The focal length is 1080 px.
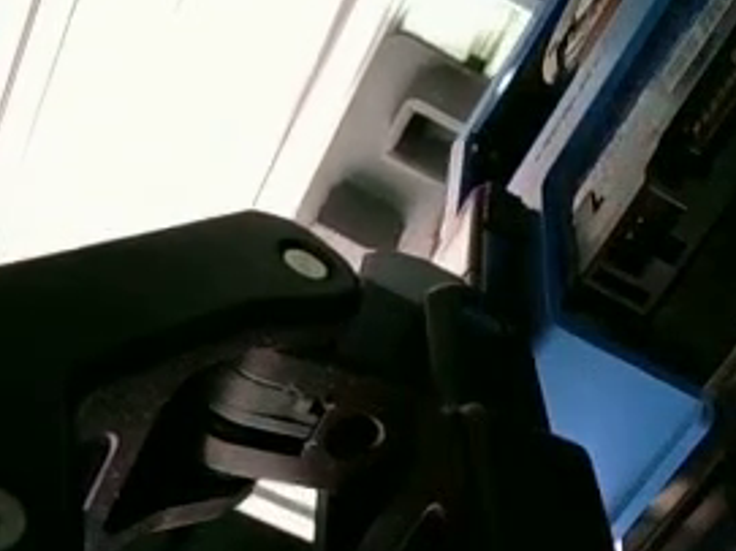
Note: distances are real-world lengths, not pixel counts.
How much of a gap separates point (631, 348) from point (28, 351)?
0.076 metres

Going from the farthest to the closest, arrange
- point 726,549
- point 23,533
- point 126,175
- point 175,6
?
1. point 126,175
2. point 175,6
3. point 726,549
4. point 23,533

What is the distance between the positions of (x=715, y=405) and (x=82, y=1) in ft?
1.346

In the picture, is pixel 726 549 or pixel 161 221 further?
pixel 161 221

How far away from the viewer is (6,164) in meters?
0.523

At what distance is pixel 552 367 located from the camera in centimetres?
12.9

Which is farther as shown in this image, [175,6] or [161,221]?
[161,221]

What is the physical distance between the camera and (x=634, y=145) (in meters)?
0.138

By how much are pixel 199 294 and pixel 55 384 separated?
0.019 meters

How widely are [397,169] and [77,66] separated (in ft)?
0.479

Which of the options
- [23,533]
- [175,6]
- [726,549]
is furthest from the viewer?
[175,6]

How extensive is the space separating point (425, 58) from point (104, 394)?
39.7 cm

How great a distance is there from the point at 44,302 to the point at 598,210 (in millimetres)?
76

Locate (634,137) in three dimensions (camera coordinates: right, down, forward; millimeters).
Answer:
(35, -18, 139)

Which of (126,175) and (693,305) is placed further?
(126,175)

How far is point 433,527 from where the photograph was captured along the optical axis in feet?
0.299

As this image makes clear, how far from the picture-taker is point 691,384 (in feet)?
0.436

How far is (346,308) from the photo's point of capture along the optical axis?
0.370 feet

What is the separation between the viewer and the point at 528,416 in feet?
0.341

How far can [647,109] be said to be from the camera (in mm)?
139

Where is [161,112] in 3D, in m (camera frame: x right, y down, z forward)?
(-0.090, -0.071, 0.502)

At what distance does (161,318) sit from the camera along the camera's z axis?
0.095 m

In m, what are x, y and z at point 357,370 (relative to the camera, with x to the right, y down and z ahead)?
(-0.001, 0.010, 0.109)
